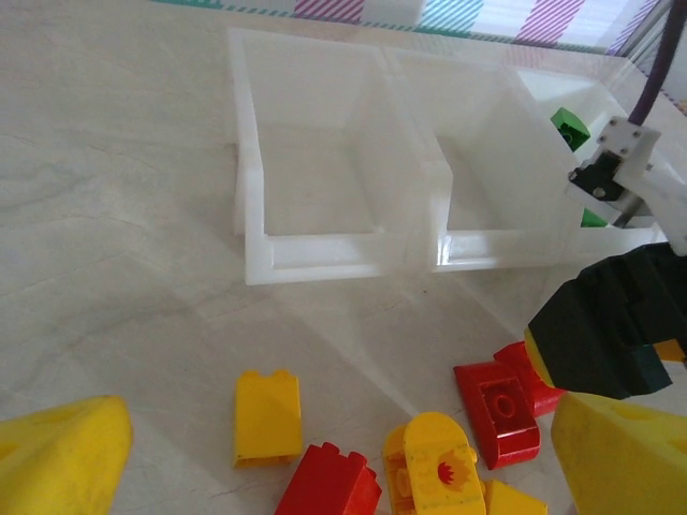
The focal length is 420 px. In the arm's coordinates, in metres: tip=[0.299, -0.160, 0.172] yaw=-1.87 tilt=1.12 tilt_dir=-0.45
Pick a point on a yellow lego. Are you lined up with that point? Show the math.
Yellow lego: at (268, 435)
Spot straight below the gripper: (253, 505)
Error right in the picture ≈ 0.000 m
Error up in the picture ≈ 0.026 m
Picture right, in the arm's axes = (cos(yaw), sin(yaw)) = (cos(-1.87), sin(-1.87)) = (-0.295, -0.956)
Picture up, in the arm's axes = (-sin(yaw), cos(yaw)) = (0.956, -0.295)
Move = error right × picture right + error up × picture up = 0.000 × (-0.295, -0.956) + 0.026 × (0.956, -0.295) = (0.025, -0.008) m
Goal = tip + move = (0.299, -0.160) + (0.025, -0.008) = (0.324, -0.168) m
Distance to move = √(0.025² + (-0.008)²) = 0.026 m
Lined up (within 0.02 m)? 0.026 ≥ 0.02, so no
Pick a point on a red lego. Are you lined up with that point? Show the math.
Red lego: at (501, 421)
Spot straight below the gripper: (253, 505)
Error right in the picture ≈ 0.138 m
Error up in the picture ≈ 0.044 m
Picture right, in the arm's axes = (cos(yaw), sin(yaw)) = (cos(-1.87), sin(-1.87)) = (-0.295, -0.956)
Picture up, in the arm's axes = (-sin(yaw), cos(yaw)) = (0.956, -0.295)
Move = error right × picture right + error up × picture up = 0.138 × (-0.295, -0.956) + 0.044 × (0.956, -0.295) = (0.001, -0.145) m
Goal = tip + move = (0.299, -0.160) + (0.001, -0.145) = (0.300, -0.305) m
Distance to move = √(0.001² + (-0.145)²) = 0.145 m
Lined up (within 0.02 m)? 0.145 ≥ 0.02, so no
